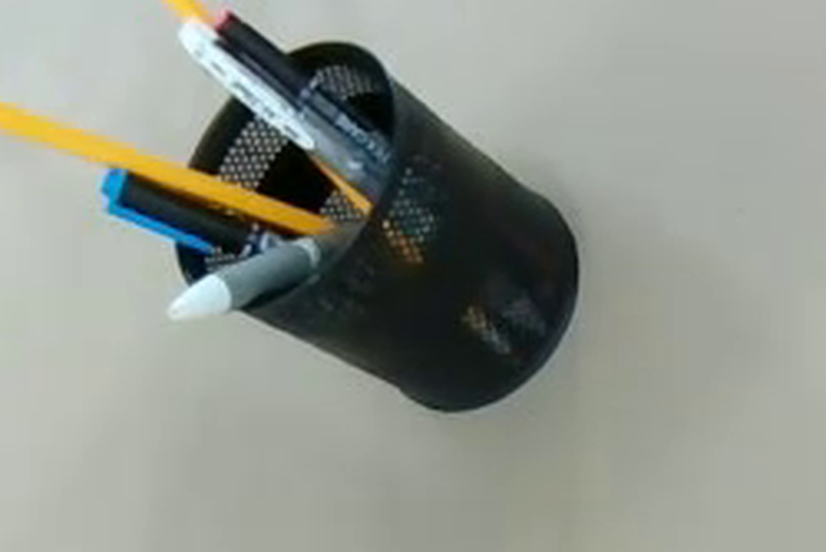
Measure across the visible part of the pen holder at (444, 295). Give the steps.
Actual size: about 12.3 cm
Edge pixels: (222, 113), (534, 368)
Apparent size = sqrt((534 - 222)^2 + (368 - 113)^2) = 403 px
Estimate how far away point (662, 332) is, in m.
0.359
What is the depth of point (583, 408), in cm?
36.5
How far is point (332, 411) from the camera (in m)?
0.414
